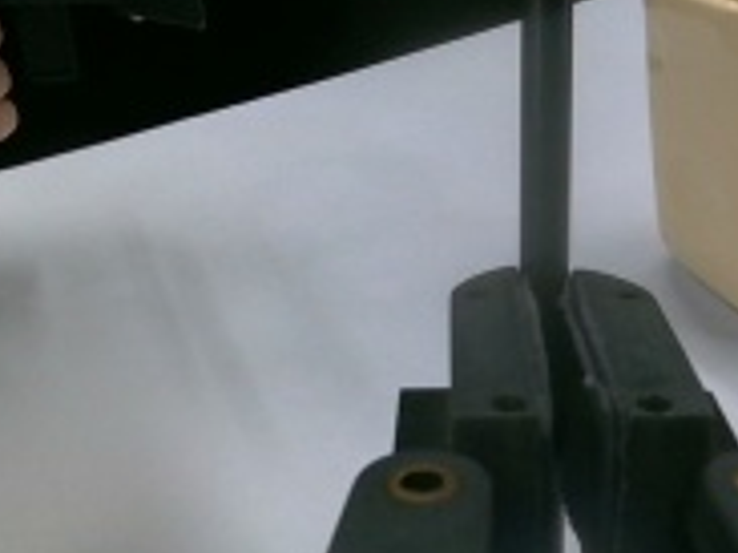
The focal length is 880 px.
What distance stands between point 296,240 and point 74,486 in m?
0.155

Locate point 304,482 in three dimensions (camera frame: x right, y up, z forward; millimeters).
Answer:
(-19, -65, 277)

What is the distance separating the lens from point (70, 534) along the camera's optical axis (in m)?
0.284

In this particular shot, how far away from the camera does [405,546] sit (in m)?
0.063

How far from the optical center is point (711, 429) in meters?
0.073

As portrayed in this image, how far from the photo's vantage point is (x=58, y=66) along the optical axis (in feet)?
1.083

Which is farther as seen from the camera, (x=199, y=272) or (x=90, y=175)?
(x=90, y=175)

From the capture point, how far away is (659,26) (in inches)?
10.62

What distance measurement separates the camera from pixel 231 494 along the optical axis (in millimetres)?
281

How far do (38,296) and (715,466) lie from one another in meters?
0.397

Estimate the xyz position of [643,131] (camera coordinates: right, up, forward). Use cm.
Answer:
(13.7, 7.2, 42.5)

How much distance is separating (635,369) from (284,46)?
2.786 ft

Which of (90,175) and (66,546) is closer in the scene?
(66,546)

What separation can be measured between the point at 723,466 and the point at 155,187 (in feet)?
1.514

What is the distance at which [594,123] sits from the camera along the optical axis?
1.463 feet

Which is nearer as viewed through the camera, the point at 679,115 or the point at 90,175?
the point at 679,115

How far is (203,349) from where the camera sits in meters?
0.355
